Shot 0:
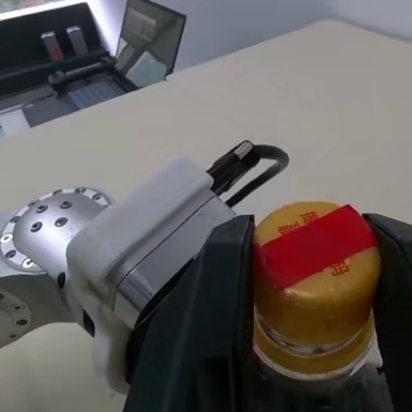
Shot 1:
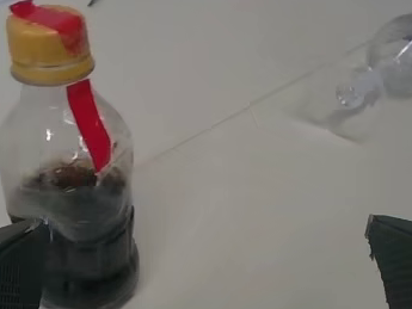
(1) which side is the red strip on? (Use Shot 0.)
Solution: right
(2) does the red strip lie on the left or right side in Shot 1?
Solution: left
